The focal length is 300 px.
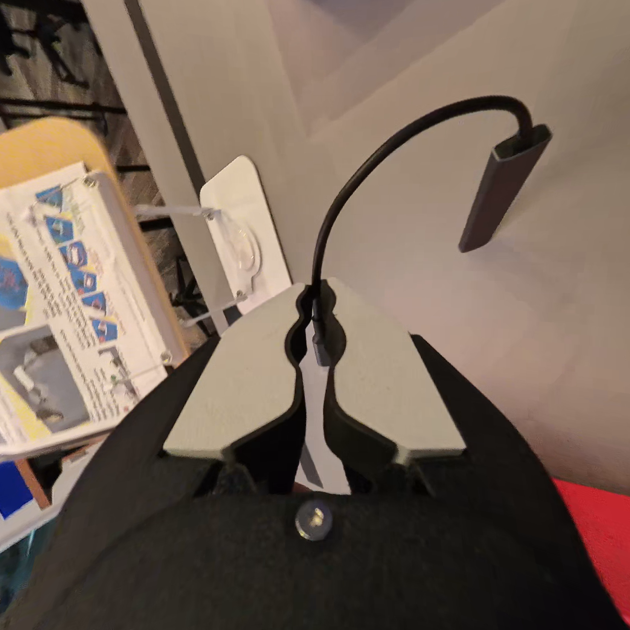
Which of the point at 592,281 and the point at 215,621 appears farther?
the point at 592,281

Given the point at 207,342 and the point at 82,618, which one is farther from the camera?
the point at 207,342

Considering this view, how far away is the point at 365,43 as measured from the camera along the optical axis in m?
0.241

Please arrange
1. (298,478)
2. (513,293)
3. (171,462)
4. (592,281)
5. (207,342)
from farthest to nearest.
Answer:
(298,478) > (513,293) > (592,281) > (207,342) > (171,462)

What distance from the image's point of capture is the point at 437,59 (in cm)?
21.3

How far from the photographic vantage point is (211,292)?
61.4cm

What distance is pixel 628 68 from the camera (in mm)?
157

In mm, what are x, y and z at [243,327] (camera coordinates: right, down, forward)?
(-23, 4, 98)

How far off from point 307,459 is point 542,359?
0.464 m

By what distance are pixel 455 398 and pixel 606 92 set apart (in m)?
0.213

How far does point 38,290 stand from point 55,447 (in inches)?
7.64

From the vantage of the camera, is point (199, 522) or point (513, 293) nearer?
point (199, 522)

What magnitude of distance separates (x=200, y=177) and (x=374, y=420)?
20.63 inches

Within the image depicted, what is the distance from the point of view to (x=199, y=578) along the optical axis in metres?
0.044

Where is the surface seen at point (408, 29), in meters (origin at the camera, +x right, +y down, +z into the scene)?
(0.068, -0.209, 0.218)

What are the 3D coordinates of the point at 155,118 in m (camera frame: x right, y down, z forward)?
(-0.272, -0.336, 0.513)

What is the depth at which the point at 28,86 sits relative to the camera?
143.85 inches

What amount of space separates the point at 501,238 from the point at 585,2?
0.425ft

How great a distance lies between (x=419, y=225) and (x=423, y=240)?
14 millimetres

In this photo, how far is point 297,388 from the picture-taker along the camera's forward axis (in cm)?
7.7

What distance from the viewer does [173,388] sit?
77 millimetres

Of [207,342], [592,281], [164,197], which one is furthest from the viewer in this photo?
[164,197]

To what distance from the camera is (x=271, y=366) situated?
0.083 metres
